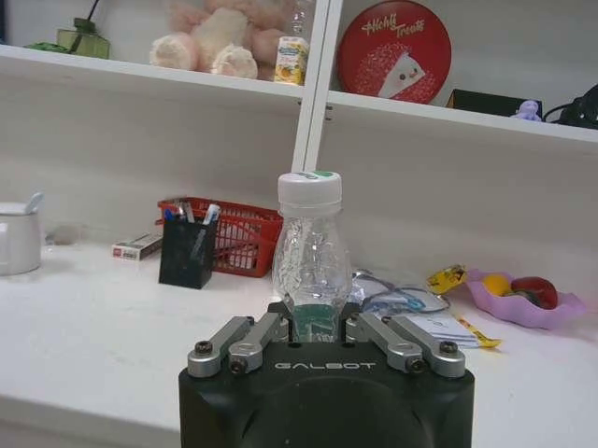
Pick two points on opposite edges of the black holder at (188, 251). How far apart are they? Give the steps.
Actual span ≈ 10.5 cm
Edges: (185, 286), (191, 223)
Span in the image = √((191 - 185)² + (286 - 223)²) = 63 px
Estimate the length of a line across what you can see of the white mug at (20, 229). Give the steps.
Actual span ≈ 10.5 cm
Edges: (20, 203), (20, 273)
Span in the image = 273 - 203 = 70 px
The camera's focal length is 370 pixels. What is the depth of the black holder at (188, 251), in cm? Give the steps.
Depth = focal length · actual span / span in the image = 370 · 10.5 / 63 = 61.7 cm
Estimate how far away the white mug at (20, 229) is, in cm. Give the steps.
Depth = focal length · actual span / span in the image = 370 · 10.5 / 70 = 55.5 cm
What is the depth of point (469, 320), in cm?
64.6
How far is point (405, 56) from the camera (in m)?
0.69
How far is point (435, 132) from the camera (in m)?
0.69
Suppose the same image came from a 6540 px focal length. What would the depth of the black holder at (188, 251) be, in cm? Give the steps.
Depth = focal length · actual span / span in the image = 6540 · 10.5 / 63 = 1090.0 cm
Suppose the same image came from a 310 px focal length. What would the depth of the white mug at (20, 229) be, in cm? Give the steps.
Depth = focal length · actual span / span in the image = 310 · 10.5 / 70 = 46.5 cm
